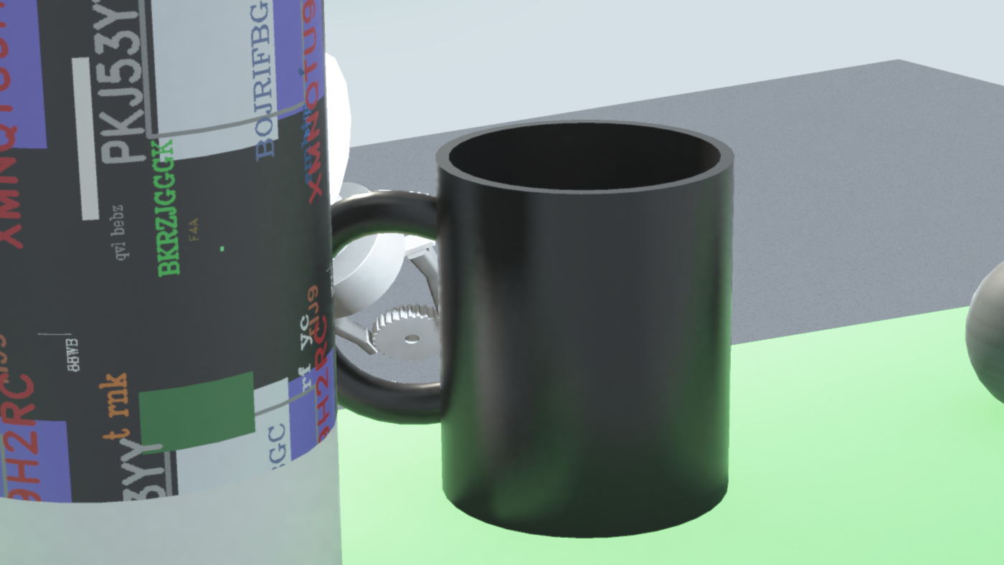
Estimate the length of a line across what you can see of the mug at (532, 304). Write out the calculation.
True size ~ 9.9 cm
Opposite edges: (532, 122), (532, 534)
Size in the image = 534 - 122 = 412 px
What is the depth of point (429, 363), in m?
4.661
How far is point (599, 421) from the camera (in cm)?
51.9
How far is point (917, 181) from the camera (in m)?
5.919
